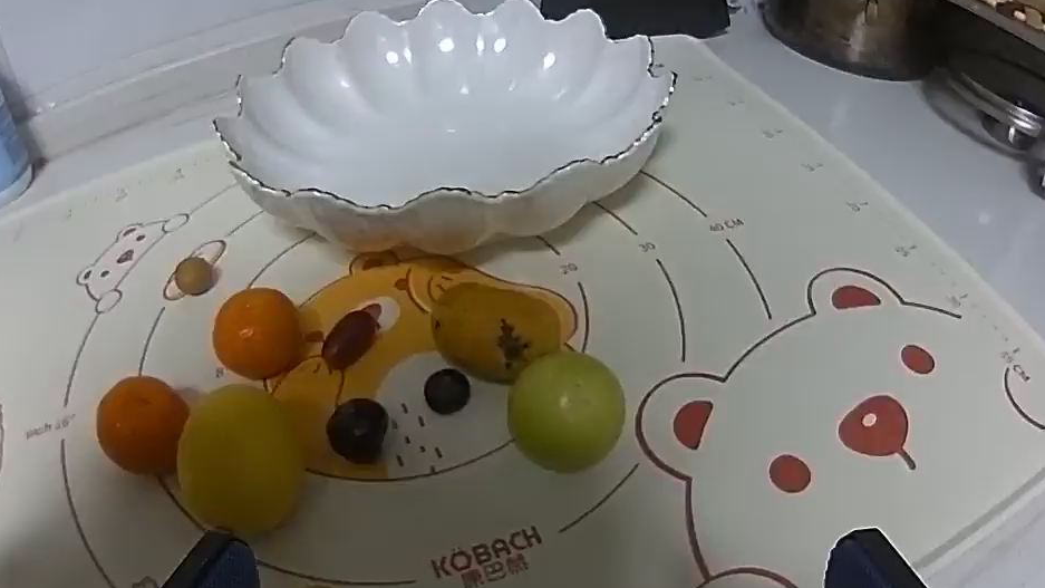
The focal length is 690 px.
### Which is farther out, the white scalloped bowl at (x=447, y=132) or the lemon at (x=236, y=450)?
the white scalloped bowl

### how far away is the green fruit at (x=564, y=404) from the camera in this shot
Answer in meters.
0.268 meters

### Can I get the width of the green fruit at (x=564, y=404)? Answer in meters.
0.047 meters

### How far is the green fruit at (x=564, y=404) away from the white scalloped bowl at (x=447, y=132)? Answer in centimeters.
28.4 centimeters

